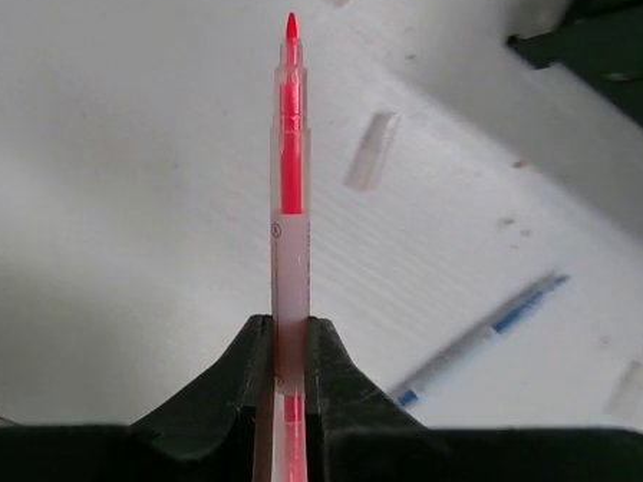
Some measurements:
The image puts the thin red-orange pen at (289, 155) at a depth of 0.132 m.
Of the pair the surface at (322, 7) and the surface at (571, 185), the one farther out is the surface at (571, 185).
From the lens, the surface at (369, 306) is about 0.254 m away.
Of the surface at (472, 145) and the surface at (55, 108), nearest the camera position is the surface at (55, 108).
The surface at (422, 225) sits 0.253 m from the camera.
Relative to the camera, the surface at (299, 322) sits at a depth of 0.137 m.
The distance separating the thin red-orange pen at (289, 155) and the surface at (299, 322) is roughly 0.040 m.
